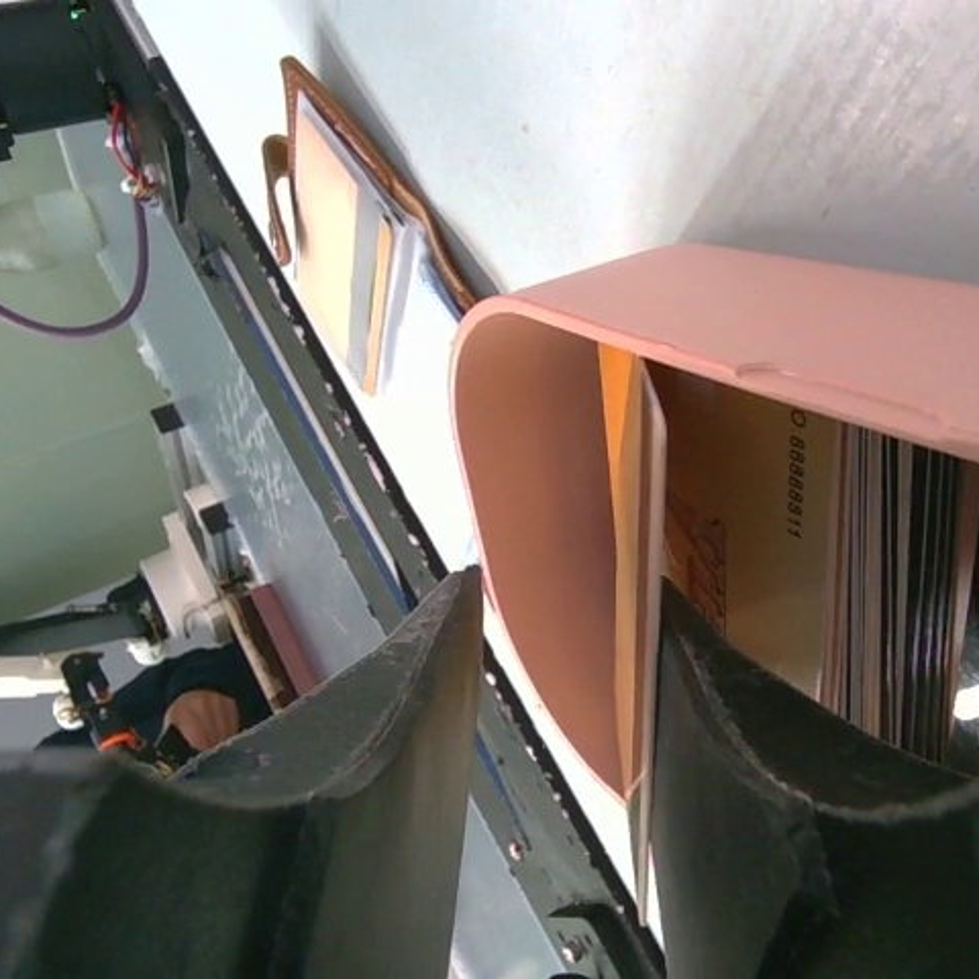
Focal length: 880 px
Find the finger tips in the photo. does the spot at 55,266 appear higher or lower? Higher.
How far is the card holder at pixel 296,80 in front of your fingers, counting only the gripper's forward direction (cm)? 17.6 cm.
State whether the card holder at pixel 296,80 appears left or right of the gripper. Left.
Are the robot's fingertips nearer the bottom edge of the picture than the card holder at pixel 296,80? Yes.
